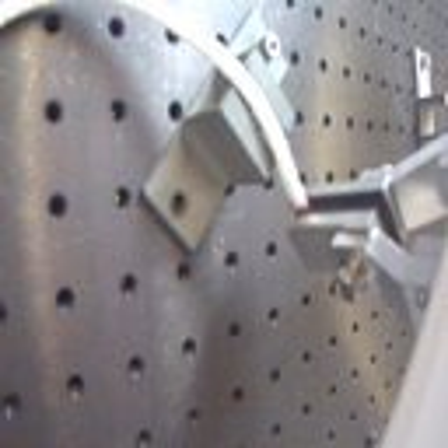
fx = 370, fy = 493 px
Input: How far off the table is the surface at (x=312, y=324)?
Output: Its height is 0.0 cm.
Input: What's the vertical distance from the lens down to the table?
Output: It's 12.9 cm up.
